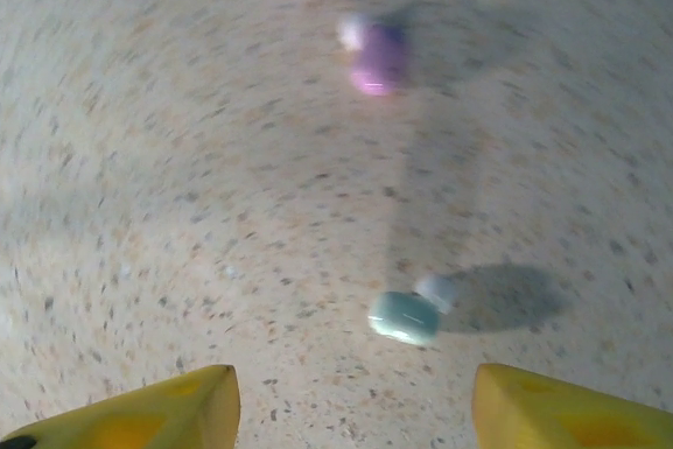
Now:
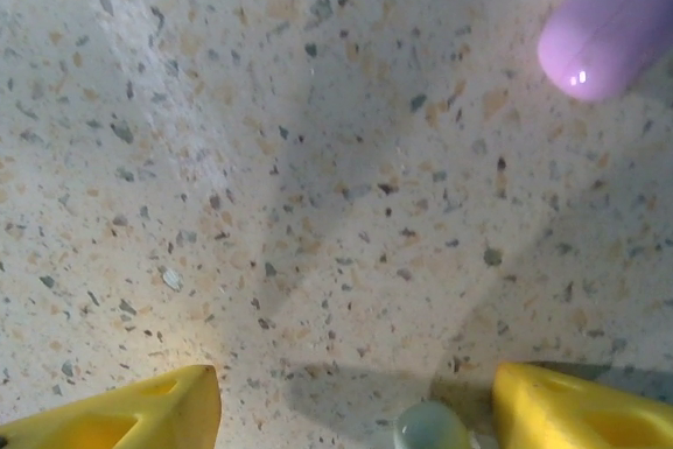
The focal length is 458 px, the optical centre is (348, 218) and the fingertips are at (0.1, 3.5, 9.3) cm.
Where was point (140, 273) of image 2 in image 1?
[212, 275]
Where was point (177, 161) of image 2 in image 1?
[220, 201]
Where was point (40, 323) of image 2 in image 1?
[161, 333]
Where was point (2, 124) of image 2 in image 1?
[135, 215]
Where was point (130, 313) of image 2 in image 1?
[210, 305]
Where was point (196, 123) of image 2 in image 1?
[225, 178]
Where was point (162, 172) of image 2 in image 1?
[214, 209]
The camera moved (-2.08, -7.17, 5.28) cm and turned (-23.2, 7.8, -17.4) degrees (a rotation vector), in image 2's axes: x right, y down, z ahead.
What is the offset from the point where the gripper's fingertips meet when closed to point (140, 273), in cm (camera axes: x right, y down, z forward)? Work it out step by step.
In image 1: (212, 275)
Lens distortion: small
Without the rotation = (212, 275) rotated by (23.2, -7.8, 17.4) degrees = (149, 27)
Parallax in y = 27 − 273 = -246 px
Pixels from centre = 27 − 218 = -191 px
Depth = (focal length × move down − pixels from centre × move ahead) / parallax = (458 × (-7.17) − (-191) × 5.28) / (-246) = (-3283.86 − (-1008.48)) / (-246) = -2275.38 / (-246) = 9.2 cm
Right of the camera = (x − centre x) × depth / focal length = (140 − 348) × 9.2 / 458 = -4.2 cm
Down from the camera = (y − centre y) × depth / focal length = (273 − 218) × 9.2 / 458 = 1.1 cm
From the fingertips = (right, down, depth) − fingertips = (-4.2, 1.1, 9.2) − (0.1, 3.5, 9.3) = (-4.3, -2.4, -0.1) cm
If I closed now, would that point be between the fingertips? no
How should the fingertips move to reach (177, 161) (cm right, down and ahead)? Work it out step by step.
In image 1: (220, 201)
Lens distortion: small
Without the rotation = (220, 201) rotated by (23.2, -7.8, 17.4) degrees = (173, -60)
Parallax in y = -60 − 161 = -221 px
Pixels from centre = -60 − 218 = -278 px
Depth = (focal length × move down − pixels from centre × move ahead) / parallax = (458 × (-7.17) − (-278) × 5.28) / (-221) = (-3283.86 − (-1467.84)) / (-221) = -1816.02 / (-221) = 8.2 cm
Right of the camera = (x − centre x) × depth / focal length = (177 − 348) × 8.2 / 458 = -3.1 cm
Down from the camera = (y − centre y) × depth / focal length = (161 − 218) × 8.2 / 458 = -1.0 cm
From the fingertips = (right, down, depth) − fingertips = (-3.1, -1.0, 8.2) − (0.1, 3.5, 9.3) = (-3.2, -4.5, -1.1) cm
If I closed now, would that point be between the fingertips? no
